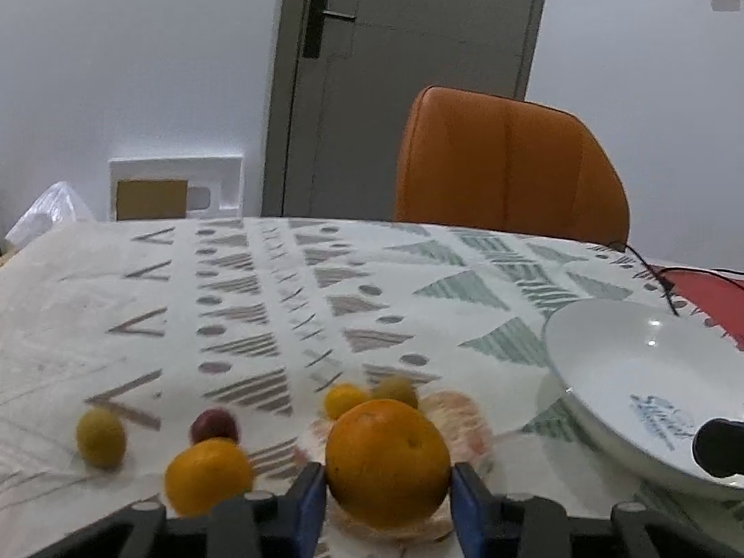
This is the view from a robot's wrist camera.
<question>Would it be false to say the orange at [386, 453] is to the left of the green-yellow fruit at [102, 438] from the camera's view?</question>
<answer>yes</answer>
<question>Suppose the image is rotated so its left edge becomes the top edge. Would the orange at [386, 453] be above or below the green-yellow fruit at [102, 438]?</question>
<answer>below</answer>
